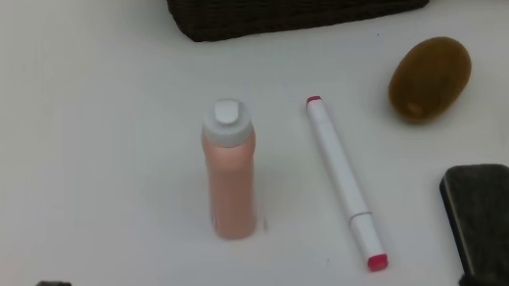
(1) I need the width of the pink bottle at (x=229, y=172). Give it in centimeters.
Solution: 3.0 cm
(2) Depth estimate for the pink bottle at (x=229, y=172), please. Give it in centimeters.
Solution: 36.7 cm
